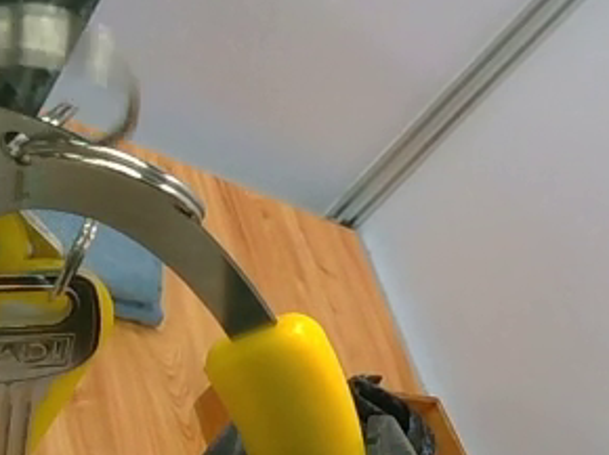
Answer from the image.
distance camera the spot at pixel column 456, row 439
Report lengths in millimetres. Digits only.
762
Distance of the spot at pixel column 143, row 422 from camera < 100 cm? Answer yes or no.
Yes.
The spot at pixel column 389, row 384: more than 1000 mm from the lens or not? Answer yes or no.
No.
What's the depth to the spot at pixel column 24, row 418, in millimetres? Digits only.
124
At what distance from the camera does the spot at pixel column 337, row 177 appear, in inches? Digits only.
40.7
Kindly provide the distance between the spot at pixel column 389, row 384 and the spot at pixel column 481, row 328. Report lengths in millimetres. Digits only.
121
